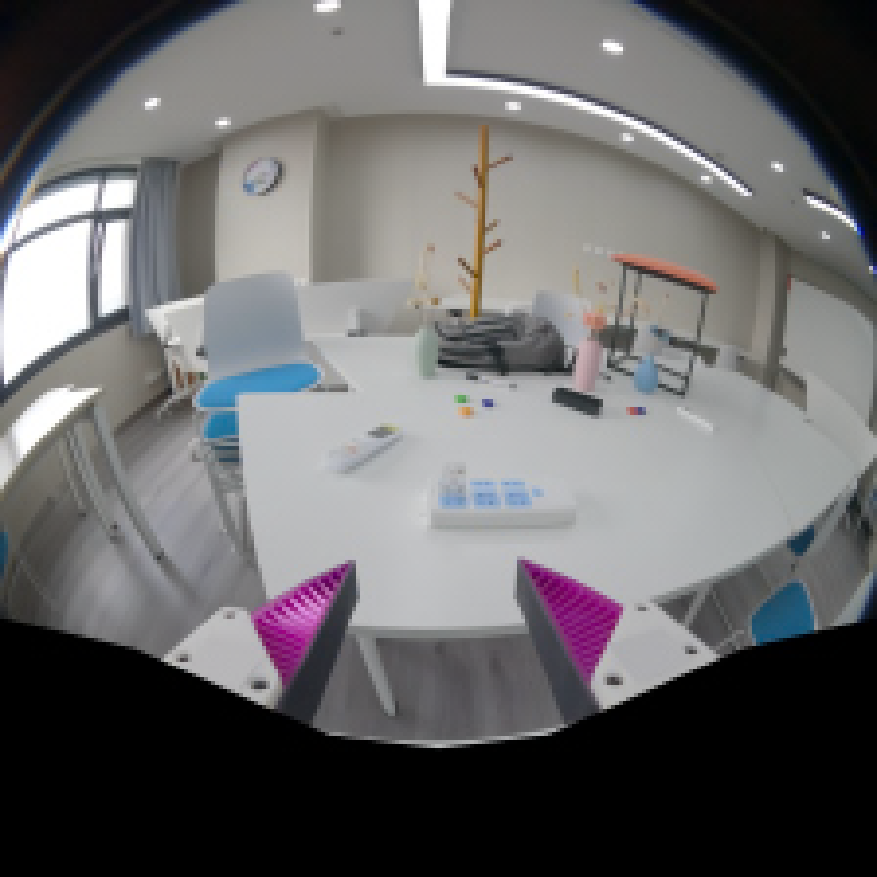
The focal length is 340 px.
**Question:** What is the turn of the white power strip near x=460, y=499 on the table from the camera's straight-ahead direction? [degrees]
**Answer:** 88

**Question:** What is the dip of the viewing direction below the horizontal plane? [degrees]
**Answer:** 30

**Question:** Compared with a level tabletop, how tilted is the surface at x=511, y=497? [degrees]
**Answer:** 1

